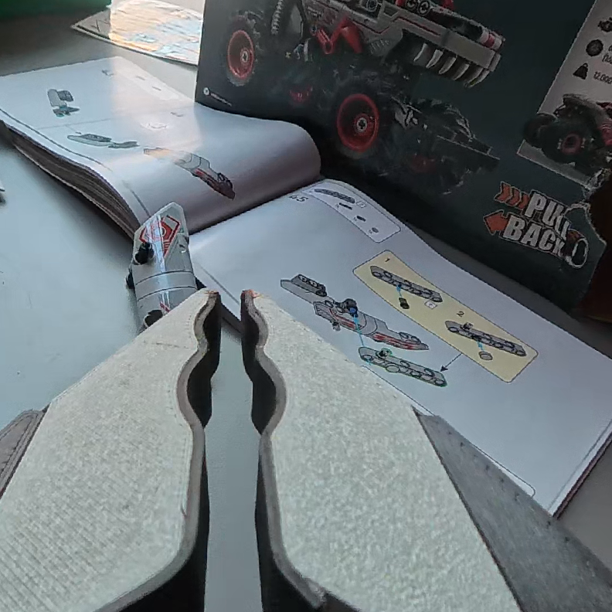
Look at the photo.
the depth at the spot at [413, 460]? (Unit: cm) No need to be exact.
About 9 centimeters
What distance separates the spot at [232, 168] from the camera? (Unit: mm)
About 321 millimeters
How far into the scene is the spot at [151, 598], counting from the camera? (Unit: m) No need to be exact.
About 0.06 meters
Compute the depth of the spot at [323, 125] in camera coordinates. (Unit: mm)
About 362 millimeters
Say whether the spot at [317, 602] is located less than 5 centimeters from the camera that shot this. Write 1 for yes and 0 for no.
0
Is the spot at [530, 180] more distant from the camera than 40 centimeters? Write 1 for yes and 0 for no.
0
